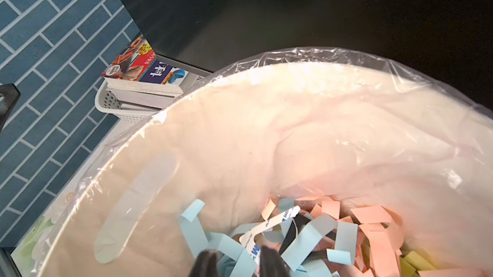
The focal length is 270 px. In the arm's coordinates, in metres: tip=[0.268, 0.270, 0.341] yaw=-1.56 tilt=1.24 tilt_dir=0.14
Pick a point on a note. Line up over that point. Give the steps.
Note: pixel (342, 255)
Going straight down, the gripper lands at: (231, 259)
Gap right in the picture ≈ 0.035 m
Gap up in the picture ≈ 0.048 m
Picture right, in the arm's axes = (cos(yaw), sin(yaw)) = (cos(-1.56), sin(-1.56)) = (0.011, -1.000)
Picture up, in the arm's axes = (-sin(yaw), cos(yaw)) = (1.000, 0.011)
Move = gap right · picture right + gap up · picture up = 0.035 · (0.011, -1.000) + 0.048 · (1.000, 0.011) = (0.048, -0.034) m
Target = tip + move = (0.268, 0.270) + (0.048, -0.034) = (0.316, 0.236) m
Distance to move = √(0.048² + (-0.034)²) = 0.059 m
Lined up before the move (within 0.02 m)? 0.059 ≥ 0.02, so no
